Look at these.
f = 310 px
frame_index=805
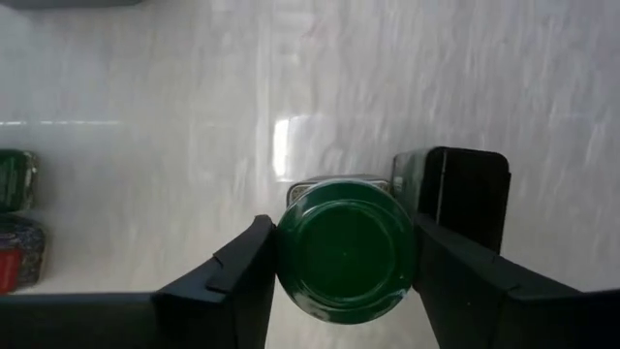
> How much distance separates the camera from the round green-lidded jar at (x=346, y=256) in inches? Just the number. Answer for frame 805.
3.8
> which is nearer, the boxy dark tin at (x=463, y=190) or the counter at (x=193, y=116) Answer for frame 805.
boxy dark tin
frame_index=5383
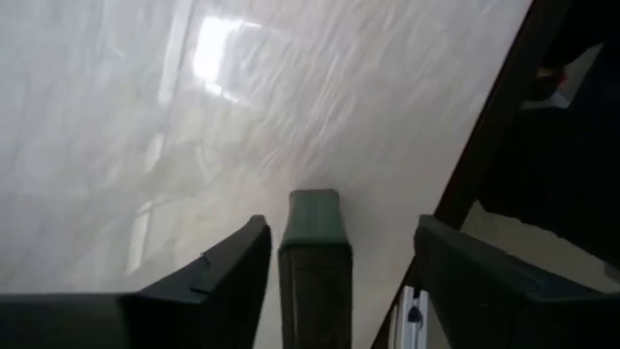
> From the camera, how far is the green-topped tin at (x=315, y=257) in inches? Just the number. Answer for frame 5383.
5.3
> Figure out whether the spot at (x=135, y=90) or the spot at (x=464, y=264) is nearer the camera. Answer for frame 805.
spot at (x=464, y=264)
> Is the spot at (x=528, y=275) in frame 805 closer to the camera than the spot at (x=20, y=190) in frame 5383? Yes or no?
Yes.
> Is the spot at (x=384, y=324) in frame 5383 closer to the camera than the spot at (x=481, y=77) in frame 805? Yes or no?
No.
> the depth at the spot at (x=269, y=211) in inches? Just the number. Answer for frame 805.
8.1
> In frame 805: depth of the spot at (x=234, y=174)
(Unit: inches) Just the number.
8.2
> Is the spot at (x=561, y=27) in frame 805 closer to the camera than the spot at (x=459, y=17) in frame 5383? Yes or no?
Yes.
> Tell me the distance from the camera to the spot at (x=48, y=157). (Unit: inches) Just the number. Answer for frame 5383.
8.3
